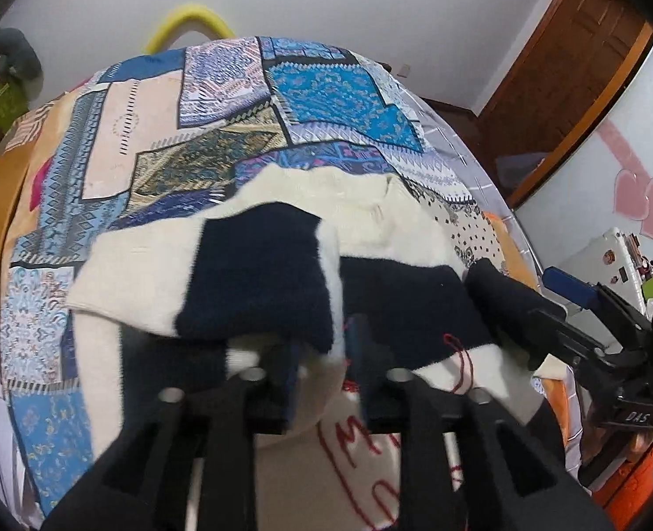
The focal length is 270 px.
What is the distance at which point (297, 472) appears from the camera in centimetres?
12.3

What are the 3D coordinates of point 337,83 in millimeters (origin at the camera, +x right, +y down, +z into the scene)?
(22, -378, 470)

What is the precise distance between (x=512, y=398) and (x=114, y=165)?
1.983 feet

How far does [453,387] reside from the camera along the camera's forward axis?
180mm

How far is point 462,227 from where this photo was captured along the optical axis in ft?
1.23

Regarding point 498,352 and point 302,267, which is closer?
point 302,267

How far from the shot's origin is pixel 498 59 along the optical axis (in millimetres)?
1311

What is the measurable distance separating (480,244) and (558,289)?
24.3cm

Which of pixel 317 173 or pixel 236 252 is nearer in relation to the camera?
pixel 236 252

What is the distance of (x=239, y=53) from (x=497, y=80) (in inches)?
84.66

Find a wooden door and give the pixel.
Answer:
[555, 47]

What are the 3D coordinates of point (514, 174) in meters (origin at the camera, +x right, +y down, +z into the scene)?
(1.201, -0.568, 1.350)

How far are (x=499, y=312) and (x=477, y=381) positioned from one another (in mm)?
106

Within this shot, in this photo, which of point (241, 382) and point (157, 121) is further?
point (157, 121)

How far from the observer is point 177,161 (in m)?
0.33

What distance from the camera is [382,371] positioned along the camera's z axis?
82 mm

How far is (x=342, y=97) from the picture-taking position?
465mm

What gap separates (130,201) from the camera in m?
0.29
